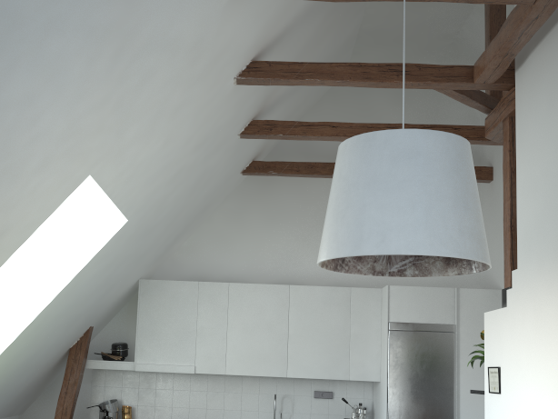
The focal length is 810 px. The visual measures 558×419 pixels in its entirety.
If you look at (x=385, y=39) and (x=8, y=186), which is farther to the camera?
(x=385, y=39)

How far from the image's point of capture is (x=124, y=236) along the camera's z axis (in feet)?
20.6

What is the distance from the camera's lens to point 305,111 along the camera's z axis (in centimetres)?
869

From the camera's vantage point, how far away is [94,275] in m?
6.40

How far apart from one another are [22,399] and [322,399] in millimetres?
2997

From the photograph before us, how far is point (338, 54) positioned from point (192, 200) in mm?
2043

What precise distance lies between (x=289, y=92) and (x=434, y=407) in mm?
3173

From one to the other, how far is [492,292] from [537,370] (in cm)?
293

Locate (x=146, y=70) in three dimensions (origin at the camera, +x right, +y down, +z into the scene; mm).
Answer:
(-690, -724, 4198)

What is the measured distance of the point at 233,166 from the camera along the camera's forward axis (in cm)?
771

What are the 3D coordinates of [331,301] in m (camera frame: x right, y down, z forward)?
(0.51, 0.90, 7.96)

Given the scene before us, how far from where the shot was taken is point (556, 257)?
4645 millimetres

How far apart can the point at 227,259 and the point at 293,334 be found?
3.74 ft

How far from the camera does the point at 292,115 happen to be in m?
8.27

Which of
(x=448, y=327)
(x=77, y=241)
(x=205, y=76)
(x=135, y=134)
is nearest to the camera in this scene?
(x=135, y=134)

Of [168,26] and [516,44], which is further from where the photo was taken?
[516,44]

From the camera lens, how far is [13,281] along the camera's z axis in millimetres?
5898

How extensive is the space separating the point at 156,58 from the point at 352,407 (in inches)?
191

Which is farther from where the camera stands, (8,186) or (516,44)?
(516,44)

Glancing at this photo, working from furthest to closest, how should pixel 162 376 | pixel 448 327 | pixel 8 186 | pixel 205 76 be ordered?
pixel 162 376 > pixel 448 327 > pixel 205 76 > pixel 8 186

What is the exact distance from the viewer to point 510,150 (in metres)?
5.74

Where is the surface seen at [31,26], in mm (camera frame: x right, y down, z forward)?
(-919, -679, 2961)

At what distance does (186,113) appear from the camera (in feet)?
17.4
